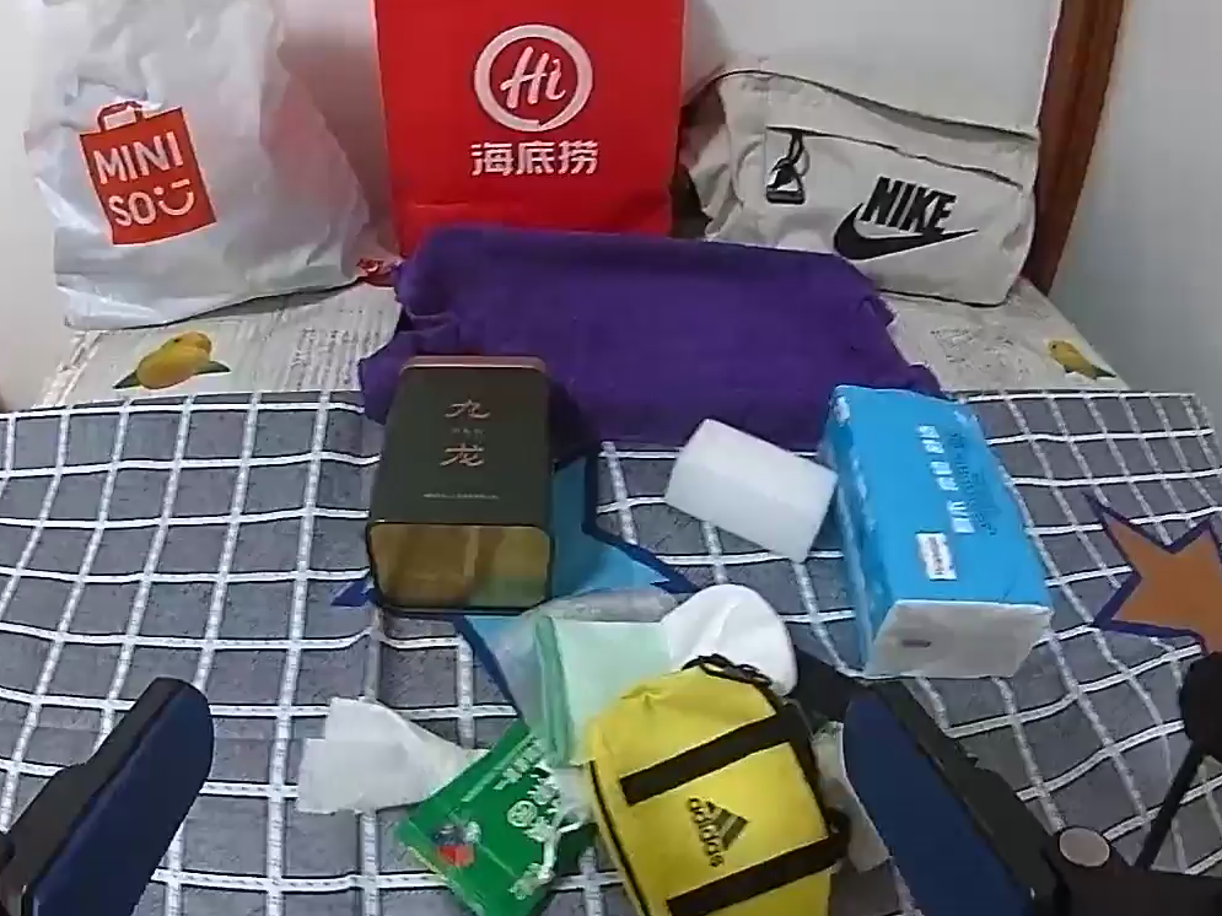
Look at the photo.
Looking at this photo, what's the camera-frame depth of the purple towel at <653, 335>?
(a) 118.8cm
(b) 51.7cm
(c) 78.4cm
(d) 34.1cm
b
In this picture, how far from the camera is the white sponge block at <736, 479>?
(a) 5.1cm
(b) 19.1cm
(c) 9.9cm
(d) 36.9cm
d
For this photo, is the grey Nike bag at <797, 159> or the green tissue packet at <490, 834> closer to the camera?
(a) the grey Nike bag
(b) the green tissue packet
b
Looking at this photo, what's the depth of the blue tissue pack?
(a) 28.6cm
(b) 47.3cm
a
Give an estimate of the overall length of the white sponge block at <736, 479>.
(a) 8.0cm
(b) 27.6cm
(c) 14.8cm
a
